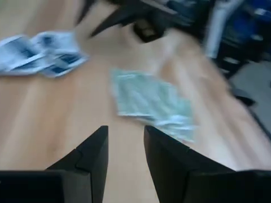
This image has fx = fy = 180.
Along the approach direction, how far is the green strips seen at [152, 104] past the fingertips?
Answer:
0.107 m more.
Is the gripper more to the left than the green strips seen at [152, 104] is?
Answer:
yep
